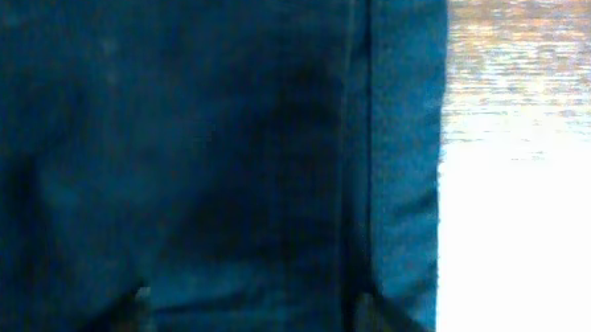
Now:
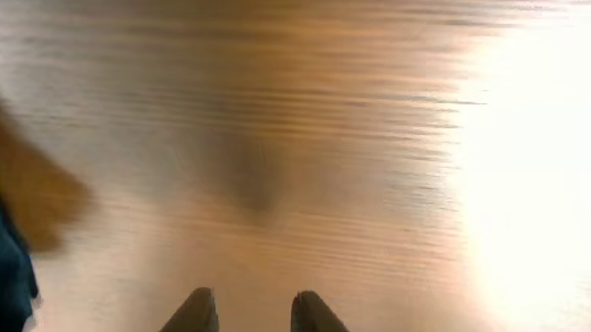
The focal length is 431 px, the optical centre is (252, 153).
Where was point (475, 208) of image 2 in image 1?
out of view
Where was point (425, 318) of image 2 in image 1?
out of view
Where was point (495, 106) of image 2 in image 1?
out of view
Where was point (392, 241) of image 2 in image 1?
out of view
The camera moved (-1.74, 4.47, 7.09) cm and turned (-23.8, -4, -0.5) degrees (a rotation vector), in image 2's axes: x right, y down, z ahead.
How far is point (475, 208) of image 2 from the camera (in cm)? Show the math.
In image 1: out of view, so can't triangulate
Depth by eye: about 9.4 cm
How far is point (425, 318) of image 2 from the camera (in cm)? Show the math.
In image 1: out of view, so can't triangulate
Depth by eye: about 12.7 cm
